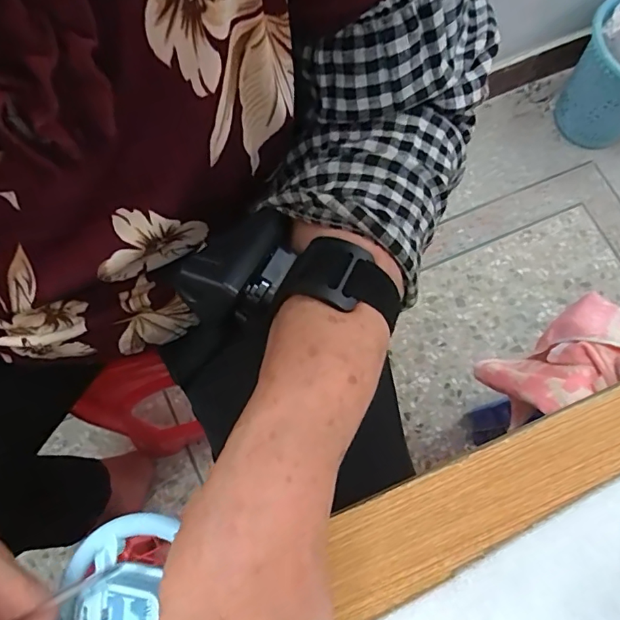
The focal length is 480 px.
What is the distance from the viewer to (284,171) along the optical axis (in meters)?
0.303

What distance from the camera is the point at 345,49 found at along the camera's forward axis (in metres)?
0.244

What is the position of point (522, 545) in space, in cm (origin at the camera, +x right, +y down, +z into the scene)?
(10.6, 11.8, 23.0)

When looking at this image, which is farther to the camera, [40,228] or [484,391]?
[484,391]

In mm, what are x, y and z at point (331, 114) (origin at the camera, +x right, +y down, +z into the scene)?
(11, -103, 267)

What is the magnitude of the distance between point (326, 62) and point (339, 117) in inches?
1.05

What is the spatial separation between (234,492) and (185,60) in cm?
16.2

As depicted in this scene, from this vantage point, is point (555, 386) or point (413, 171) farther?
point (555, 386)

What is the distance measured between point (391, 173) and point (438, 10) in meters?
0.073

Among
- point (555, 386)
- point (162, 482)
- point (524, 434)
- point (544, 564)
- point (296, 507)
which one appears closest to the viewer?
point (296, 507)

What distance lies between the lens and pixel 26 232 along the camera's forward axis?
249mm

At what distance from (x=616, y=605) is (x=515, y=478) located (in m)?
0.073

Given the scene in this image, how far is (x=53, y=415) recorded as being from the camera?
49.8 centimetres

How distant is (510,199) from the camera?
127.2cm

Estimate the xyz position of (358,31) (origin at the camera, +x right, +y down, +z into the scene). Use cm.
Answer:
(2.3, -12.9, 23.7)

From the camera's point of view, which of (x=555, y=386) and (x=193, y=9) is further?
(x=555, y=386)

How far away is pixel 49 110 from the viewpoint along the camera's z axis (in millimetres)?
185

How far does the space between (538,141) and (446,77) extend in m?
1.298

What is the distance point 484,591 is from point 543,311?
1.011m

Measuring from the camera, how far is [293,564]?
0.535 feet

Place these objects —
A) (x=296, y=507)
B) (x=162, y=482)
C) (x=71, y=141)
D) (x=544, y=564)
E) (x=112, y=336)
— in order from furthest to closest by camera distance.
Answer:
1. (x=162, y=482)
2. (x=112, y=336)
3. (x=544, y=564)
4. (x=71, y=141)
5. (x=296, y=507)

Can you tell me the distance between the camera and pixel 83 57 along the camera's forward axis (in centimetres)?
17.2

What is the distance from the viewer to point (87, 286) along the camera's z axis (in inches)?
10.90
